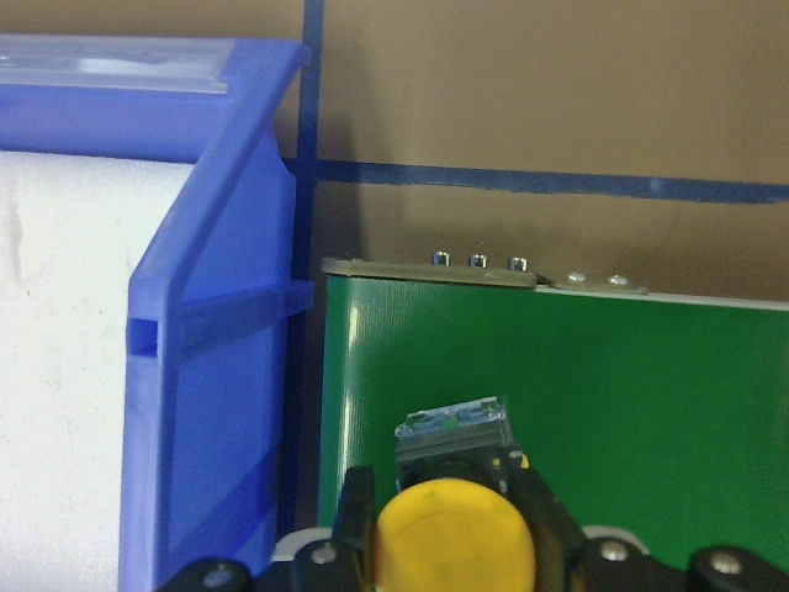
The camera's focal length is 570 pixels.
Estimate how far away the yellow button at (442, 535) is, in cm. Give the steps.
Real span ~ 3.6 cm
Endpoints: (376, 535), (530, 535)
Span in the image = 530 - 376 = 154 px
Depth = focal length * real span / span in the image = 570 * 3.6 / 154 = 13.3 cm
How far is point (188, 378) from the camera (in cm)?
17.4
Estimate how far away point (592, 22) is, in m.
0.259
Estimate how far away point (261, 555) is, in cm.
27.5
